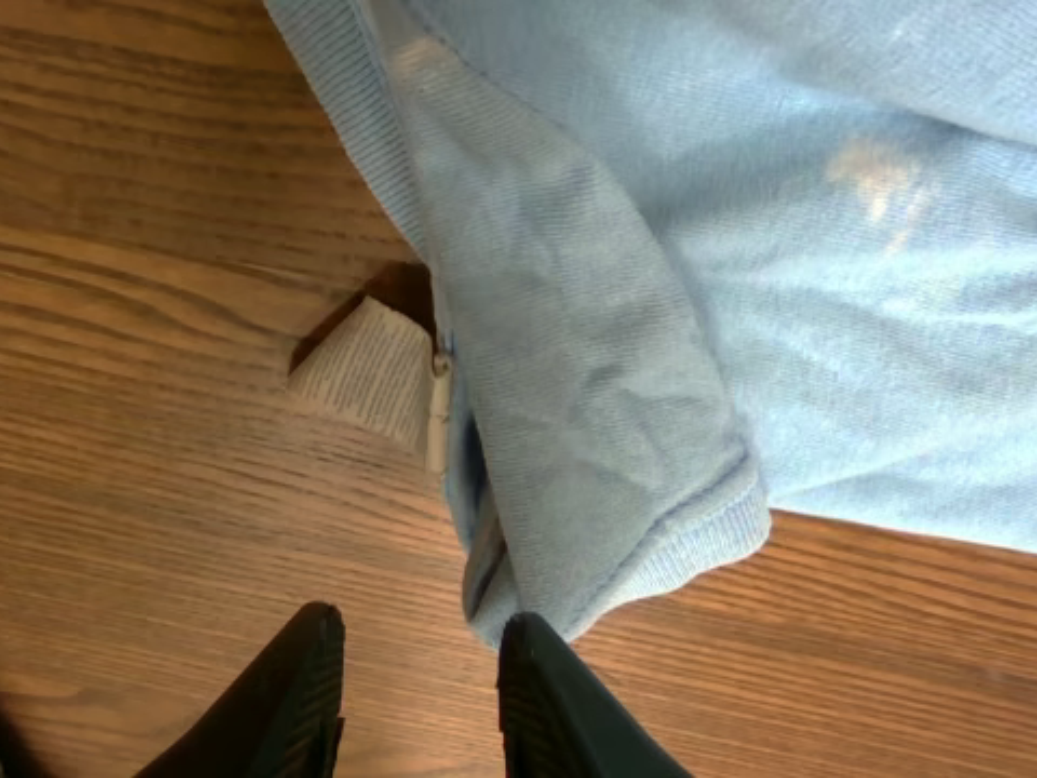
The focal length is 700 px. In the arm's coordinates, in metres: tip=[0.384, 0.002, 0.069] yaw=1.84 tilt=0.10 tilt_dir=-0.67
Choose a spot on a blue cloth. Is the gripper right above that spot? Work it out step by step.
Blue cloth: at (752, 206)
Going straight down, the gripper lands at: (447, 391)
Error right in the image ≈ 0.058 m
Error up in the image ≈ 0.041 m
Image right, in the arm's axes = (cos(yaw), sin(yaw)) = (cos(1.84), sin(1.84)) = (-0.266, 0.964)
Image up, in the arm's axes = (-sin(yaw), cos(yaw)) = (-0.964, -0.266)
Move = error right × image right + error up × image up = 0.058 × (-0.266, 0.964) + 0.041 × (-0.964, -0.266) = (-0.055, 0.045) m
Goal = tip + move = (0.384, 0.002) + (-0.055, 0.045) = (0.329, 0.047) m
Distance to move = √((-0.055)² + 0.045²) = 0.071 m
Lined up (within 0.02 m)? 0.071 ≥ 0.02, so no
